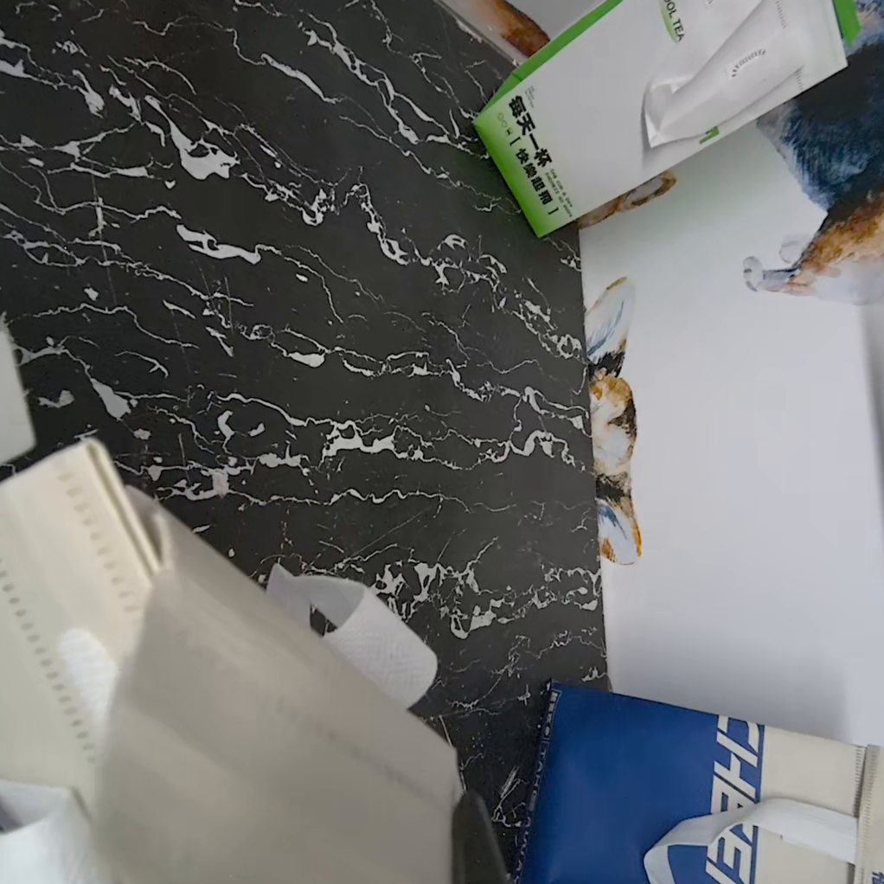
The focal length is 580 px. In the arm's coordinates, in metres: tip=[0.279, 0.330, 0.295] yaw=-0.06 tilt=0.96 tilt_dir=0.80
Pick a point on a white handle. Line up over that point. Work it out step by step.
White handle: pixel (820, 829)
Spot straight below the gripper: (80, 685)
Gap right in the image ~ 0.378 m
Gap up in the image ~ -0.087 m
Image right, in the arm's axes = (cos(yaw), sin(yaw)) = (cos(-0.06), sin(-0.06)) = (0.998, -0.060)
Image up, in the arm's axes = (-sin(yaw), cos(yaw)) = (0.060, 0.998)
Move = gap right * image right + gap up * image up = 0.378 * (0.998, -0.060) + (-0.087) * (0.060, 0.998) = (0.372, -0.110) m
Goal = tip + move = (0.279, 0.330) + (0.372, -0.110) = (0.651, 0.220) m
Distance to move = sqrt(0.372**2 + (-0.110)**2) = 0.388 m
Lined up to begin with (within 0.02 m)? 0.388 >= 0.02, so no
